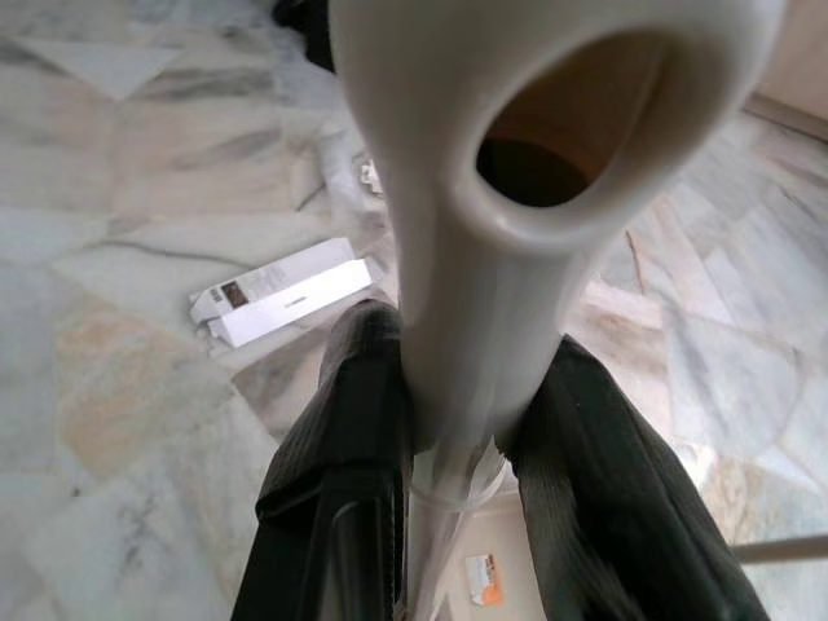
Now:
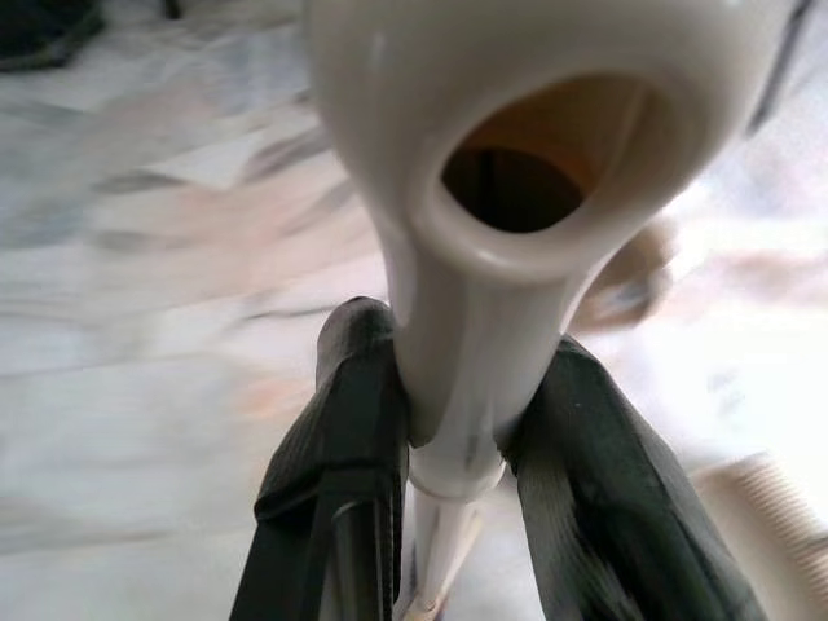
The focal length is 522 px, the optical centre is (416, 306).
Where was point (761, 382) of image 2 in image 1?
hidden
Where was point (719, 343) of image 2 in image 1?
hidden
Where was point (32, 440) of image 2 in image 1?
out of view
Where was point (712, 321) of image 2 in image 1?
hidden
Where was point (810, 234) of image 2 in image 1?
[654, 310]
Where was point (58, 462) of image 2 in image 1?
out of view
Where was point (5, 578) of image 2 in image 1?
out of view
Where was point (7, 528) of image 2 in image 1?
out of view
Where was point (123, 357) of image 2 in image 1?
out of view
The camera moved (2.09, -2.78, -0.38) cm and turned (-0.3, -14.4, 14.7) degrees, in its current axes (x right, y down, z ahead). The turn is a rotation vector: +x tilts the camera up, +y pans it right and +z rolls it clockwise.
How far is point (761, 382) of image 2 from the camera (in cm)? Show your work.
In image 1: hidden, so can't triangulate
Depth ≈ 79.9 cm
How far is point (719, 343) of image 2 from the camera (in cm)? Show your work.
In image 1: hidden, so can't triangulate
Depth ≈ 83.6 cm
